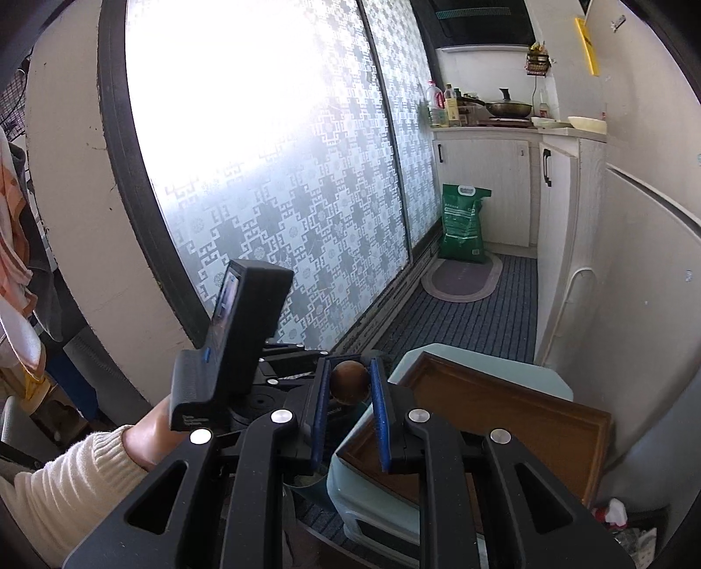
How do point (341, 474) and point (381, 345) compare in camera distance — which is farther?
point (381, 345)

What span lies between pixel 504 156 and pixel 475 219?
390 millimetres

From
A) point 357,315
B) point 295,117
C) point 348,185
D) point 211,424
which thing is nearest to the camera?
point 211,424

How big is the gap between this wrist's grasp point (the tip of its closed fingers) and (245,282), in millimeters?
69

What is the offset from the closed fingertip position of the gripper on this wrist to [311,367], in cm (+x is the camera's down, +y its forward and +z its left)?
(2.9, 10.7, 3.6)

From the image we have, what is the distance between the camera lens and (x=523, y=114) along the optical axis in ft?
3.381

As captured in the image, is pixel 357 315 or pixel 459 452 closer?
pixel 459 452

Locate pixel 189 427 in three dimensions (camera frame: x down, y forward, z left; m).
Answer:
(0.076, 0.121, 0.092)

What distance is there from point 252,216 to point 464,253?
1174 millimetres

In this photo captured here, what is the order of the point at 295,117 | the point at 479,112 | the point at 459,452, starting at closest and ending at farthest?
the point at 459,452
the point at 295,117
the point at 479,112

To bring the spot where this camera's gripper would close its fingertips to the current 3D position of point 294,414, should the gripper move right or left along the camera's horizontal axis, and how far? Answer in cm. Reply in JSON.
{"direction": "left", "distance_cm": 1.9}

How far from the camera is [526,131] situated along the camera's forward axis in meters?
0.919

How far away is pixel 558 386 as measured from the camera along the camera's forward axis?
0.260 m

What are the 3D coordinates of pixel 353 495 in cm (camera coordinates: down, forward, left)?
(20.7, 22.2, -0.4)

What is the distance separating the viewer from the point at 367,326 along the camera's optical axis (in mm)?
973

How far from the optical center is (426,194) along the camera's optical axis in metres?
1.384

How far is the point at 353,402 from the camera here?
0.378 feet

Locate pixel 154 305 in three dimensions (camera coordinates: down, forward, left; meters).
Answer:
(0.016, 0.349, 0.313)

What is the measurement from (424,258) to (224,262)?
107.9 cm

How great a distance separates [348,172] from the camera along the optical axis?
759 millimetres

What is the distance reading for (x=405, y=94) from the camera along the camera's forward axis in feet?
3.426

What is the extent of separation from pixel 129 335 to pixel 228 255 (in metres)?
0.255

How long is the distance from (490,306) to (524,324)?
178mm

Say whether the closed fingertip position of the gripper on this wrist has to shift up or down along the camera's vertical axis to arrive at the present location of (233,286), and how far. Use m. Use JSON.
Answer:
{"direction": "up", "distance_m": 0.042}

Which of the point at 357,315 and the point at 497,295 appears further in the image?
the point at 497,295

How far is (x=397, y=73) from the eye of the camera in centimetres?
95.1

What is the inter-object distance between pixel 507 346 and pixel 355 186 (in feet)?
2.512
